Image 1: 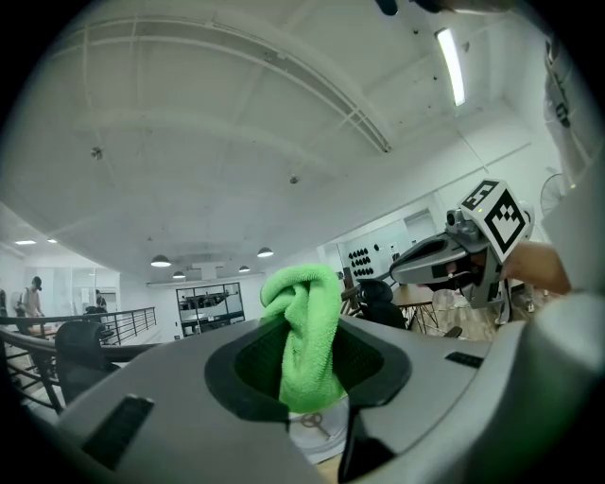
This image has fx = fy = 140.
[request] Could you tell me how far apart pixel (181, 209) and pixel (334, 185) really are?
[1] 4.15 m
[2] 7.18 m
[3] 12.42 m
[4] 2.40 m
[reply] 1
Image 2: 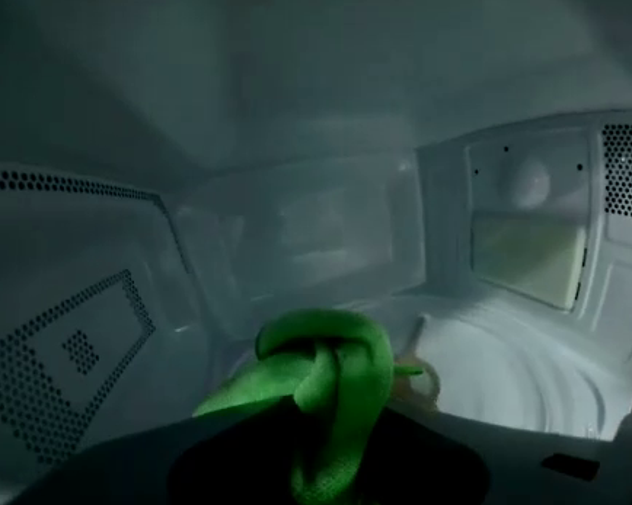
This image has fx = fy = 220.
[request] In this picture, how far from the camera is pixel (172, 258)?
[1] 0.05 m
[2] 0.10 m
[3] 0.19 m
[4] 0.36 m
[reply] 3
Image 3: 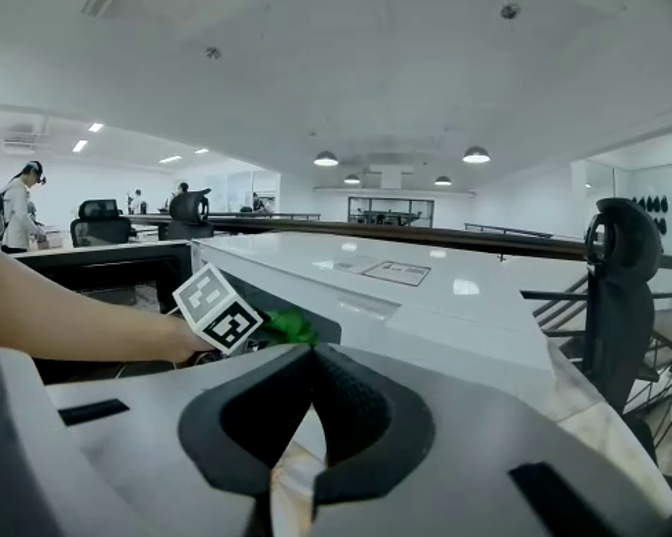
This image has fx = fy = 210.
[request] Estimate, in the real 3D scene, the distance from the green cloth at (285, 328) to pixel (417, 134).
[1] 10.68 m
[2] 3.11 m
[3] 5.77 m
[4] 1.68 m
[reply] 3
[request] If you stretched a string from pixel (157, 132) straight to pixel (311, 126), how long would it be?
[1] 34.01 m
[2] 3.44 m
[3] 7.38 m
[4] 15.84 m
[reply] 2
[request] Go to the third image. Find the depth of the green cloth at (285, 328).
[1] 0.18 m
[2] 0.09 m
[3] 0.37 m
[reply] 3
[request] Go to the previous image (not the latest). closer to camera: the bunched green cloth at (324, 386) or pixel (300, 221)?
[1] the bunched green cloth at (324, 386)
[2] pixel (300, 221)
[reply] 1
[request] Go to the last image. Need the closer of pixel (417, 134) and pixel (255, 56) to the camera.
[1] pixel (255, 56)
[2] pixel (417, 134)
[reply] 1
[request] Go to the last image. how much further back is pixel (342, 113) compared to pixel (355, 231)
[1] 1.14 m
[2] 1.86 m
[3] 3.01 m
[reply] 3
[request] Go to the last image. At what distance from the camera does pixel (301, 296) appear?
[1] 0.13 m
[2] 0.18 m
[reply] 2
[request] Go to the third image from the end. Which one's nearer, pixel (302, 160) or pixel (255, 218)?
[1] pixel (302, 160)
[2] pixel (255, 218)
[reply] 1
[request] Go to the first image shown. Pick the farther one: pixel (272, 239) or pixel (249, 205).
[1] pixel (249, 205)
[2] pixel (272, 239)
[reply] 2
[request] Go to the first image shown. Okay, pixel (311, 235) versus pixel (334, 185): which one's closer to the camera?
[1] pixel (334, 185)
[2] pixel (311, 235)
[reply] 1
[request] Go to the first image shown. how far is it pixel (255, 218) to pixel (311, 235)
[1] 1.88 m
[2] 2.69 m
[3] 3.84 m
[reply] 1
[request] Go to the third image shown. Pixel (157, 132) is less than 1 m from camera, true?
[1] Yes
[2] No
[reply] 2
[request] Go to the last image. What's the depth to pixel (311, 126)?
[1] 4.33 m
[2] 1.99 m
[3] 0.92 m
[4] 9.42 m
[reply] 1
